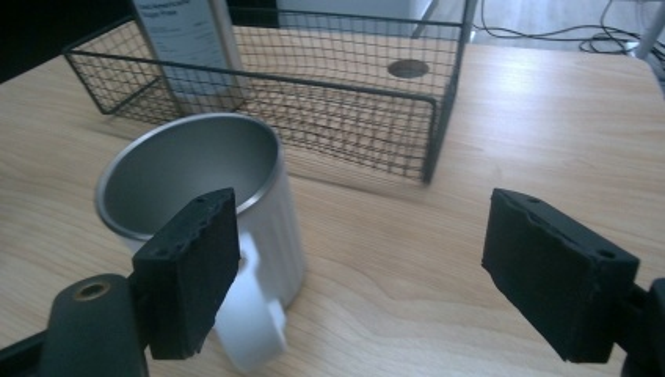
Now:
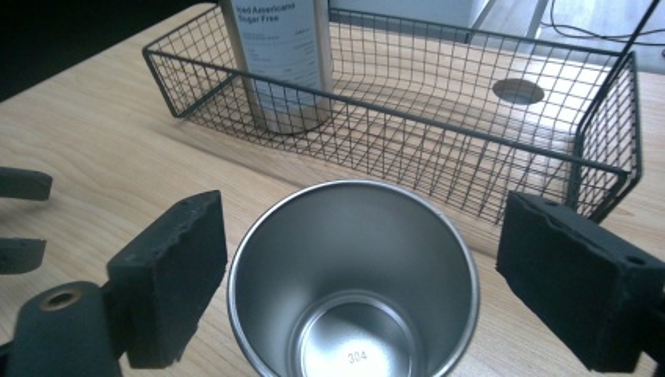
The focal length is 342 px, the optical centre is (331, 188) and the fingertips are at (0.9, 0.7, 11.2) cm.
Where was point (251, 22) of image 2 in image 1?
[153, 17]
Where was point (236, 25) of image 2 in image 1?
[142, 23]
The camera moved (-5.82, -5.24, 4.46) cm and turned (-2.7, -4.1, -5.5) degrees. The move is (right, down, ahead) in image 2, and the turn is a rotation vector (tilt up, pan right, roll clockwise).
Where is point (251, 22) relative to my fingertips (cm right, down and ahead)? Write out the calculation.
Match in image 1: (153, 17)
Lens distortion: small
With the camera's turn undone = (153, 17) rotated by (2.7, 4.1, 5.5) degrees = (196, -13)
Shift in x = 196 − 251 = -55 px
Pixels from centre = 196 − 331 = -135 px
Depth = (focal length × move right − pixels from centre × move ahead) / shift = (342 × (-5.82) − (-135) × 4.46) / (-55) = (-1990.44 − (-602.1)) / (-55) = -1388.34 / (-55) = 25.2 cm
Right of the camera = (x − centre x) × depth / focal length = (251 − 331) × 25.2 / 342 = -5.9 cm
Down from the camera = (y − centre y) × depth / focal length = (22 − 188) × 25.2 / 342 = -12.2 cm
Offset = (right, down, depth) − fingertips = (-5.9, -12.2, 25.2) − (0.9, 0.7, 11.2) = (-6.8, -12.9, 14.0) cm
Is that point where the fingertips would close? no
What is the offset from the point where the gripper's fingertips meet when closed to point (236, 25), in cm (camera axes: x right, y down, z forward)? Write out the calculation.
Match in image 1: (142, 23)
Lens distortion: small
With the camera's turn undone = (142, 23) rotated by (2.7, 4.1, 5.5) degrees = (186, -7)
Shift in x = 186 − 236 = -50 px
Pixels from centre = 186 − 331 = -145 px
Depth = (focal length × move right − pixels from centre × move ahead) / shift = (342 × (-5.82) − (-145) × 4.46) / (-50) = (-1990.44 − (-646.7)) / (-50) = -1343.74 / (-50) = 26.9 cm
Right of the camera ≈ -7.6 cm
Down from the camera ≈ -12.8 cm
Offset = (right, down, depth) − fingertips = (-7.6, -12.8, 26.9) − (0.9, 0.7, 11.2) = (-8.5, -13.5, 15.7) cm
Is that point where the fingertips would close? no
